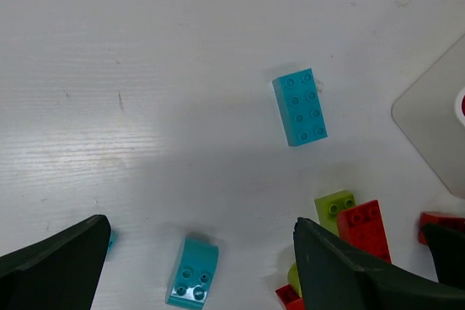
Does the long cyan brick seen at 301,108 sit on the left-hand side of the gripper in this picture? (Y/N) N
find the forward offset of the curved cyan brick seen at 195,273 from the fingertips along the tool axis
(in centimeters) That'd be 4.0 cm.
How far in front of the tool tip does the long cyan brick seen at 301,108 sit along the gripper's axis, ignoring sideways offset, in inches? About 6.2 in along the axis.
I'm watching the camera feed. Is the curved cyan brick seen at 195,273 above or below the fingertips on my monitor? The curved cyan brick seen at 195,273 appears below the fingertips in the frame.
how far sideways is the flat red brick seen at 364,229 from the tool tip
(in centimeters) My estimate is 13.4 cm right.
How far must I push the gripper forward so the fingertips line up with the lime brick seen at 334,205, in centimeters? 10.0 cm from the fingertips.
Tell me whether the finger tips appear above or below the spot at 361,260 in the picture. The finger tips appear above the spot at 361,260 in the picture.
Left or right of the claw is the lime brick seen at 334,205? Hmm, right.
